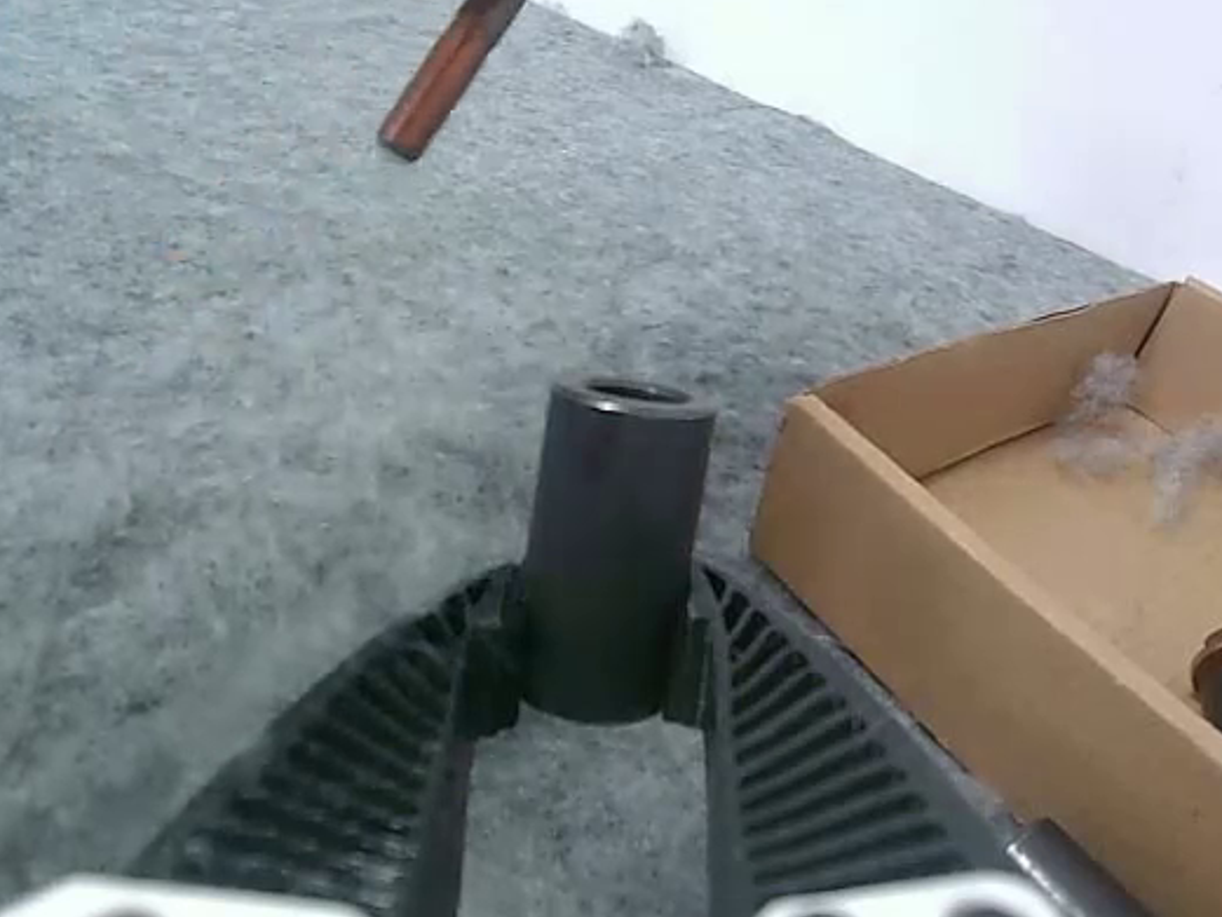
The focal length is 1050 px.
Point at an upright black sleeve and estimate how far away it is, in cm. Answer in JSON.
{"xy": [611, 540], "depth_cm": 11.9}
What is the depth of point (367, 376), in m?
0.275
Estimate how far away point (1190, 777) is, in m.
0.168
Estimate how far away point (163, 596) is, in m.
0.201
